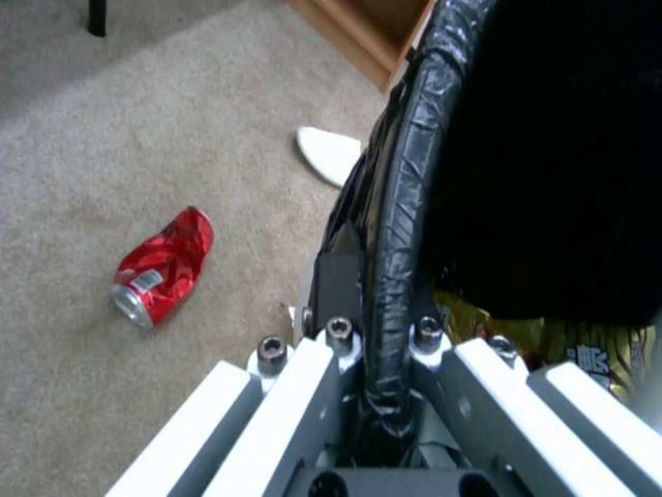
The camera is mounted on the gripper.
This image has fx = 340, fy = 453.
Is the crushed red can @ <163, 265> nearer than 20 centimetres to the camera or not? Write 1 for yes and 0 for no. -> 0
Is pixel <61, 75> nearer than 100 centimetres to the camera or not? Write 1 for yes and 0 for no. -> 1
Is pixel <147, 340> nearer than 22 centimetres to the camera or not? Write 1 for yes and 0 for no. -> 0
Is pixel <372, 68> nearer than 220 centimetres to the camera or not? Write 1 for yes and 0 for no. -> 1
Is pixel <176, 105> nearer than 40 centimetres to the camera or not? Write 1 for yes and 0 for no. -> 0
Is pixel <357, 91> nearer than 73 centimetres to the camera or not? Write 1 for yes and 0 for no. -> 0
